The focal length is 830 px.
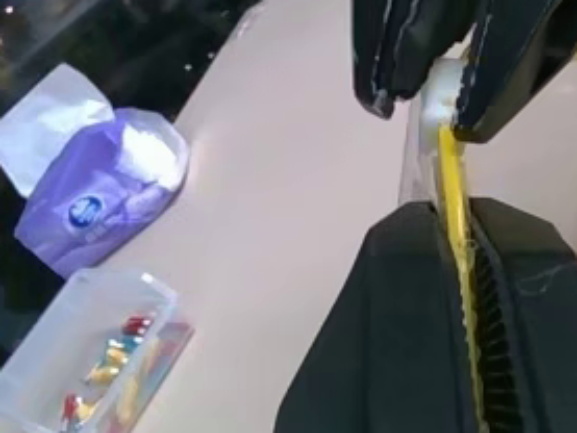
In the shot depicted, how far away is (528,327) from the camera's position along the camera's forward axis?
0.07 metres

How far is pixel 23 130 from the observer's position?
650 mm

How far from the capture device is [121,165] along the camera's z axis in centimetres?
62.1

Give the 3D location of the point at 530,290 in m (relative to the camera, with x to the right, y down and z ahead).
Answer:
(0.021, 0.007, 0.072)

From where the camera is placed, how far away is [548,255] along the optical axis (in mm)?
77

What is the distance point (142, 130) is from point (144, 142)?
0.01 meters

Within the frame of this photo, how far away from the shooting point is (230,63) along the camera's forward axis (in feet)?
2.46

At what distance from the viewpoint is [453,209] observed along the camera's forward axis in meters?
0.08

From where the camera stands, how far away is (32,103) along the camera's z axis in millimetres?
646

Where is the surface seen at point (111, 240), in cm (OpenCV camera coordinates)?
(-13.1, 1.7, 63.2)

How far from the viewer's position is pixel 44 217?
62.5cm

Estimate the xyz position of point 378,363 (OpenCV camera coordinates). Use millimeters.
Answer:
(7, 12, 67)

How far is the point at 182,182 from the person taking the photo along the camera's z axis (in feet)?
2.07
